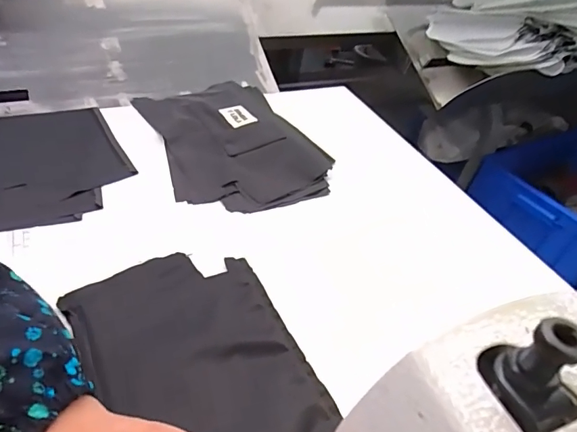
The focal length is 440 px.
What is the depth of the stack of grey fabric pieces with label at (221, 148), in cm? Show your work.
Opposite edges: (132, 101), (328, 191)
Physical size ≈ 28.4 cm
Apparent size = √((328 − 132)² + (191 − 101)²) = 216 px
Distance from the camera = focal length × physical size / apparent size = 440 × 28.4 / 216 = 57.9 cm
